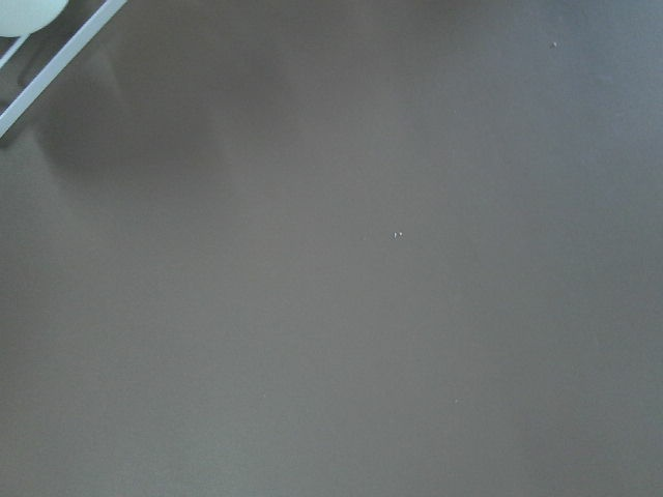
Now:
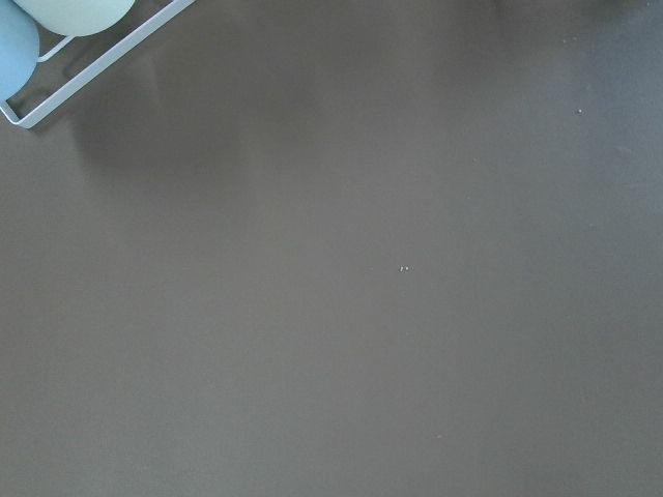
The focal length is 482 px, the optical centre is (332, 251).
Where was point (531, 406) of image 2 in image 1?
[546, 353]
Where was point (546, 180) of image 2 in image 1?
[530, 121]
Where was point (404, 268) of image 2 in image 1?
[397, 232]
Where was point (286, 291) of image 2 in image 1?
[280, 272]
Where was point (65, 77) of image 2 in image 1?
[21, 85]
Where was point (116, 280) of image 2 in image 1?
[106, 285]
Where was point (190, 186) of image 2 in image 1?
[166, 179]
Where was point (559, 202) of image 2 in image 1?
[547, 141]
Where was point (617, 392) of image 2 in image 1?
[631, 327]
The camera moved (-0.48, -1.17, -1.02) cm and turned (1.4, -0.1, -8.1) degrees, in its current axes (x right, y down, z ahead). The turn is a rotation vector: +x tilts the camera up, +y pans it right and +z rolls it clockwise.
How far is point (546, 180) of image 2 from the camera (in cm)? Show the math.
Match in image 1: (530, 121)
Lens distortion: small
With the camera's turn undone = (530, 121) rotated by (-1.4, 0.1, 8.1) degrees = (545, 162)
Parallax in y = 162 - 180 = -18 px
Pixels from centre = 162 - 251 = -89 px
Depth = (focal length * move down - pixels from centre * move ahead) / parallax = (482 * (-1.17) - (-89) * (-1.02)) / (-18) = (-563.94 - 90.78) / (-18) = -654.72 / (-18) = 36.4 cm
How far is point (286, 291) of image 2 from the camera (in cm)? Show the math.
Match in image 1: (280, 272)
Lens distortion: small
With the camera's turn undone = (280, 272) rotated by (-1.4, 0.1, 8.1) degrees = (278, 276)
Parallax in y = 276 - 291 = -15 px
Pixels from centre = 276 - 251 = 25 px
Depth = (focal length * move down - pixels from centre * move ahead) / parallax = (482 * (-1.17) - 25 * (-1.02)) / (-15) = (-563.94 - (-25.5)) / (-15) = -538.44 / (-15) = 35.9 cm
